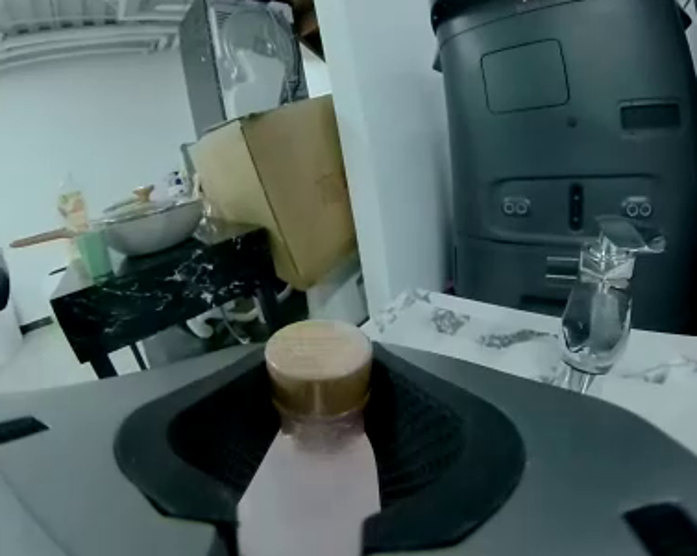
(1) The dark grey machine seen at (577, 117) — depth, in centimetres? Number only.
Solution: 36.4
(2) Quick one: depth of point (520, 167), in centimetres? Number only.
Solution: 47.7
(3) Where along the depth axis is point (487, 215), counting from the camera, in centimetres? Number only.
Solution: 58.0
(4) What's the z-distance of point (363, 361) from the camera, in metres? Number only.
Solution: 0.099
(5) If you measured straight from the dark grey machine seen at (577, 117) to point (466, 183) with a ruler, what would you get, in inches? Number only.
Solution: 10.8
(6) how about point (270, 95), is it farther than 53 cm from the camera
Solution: Yes
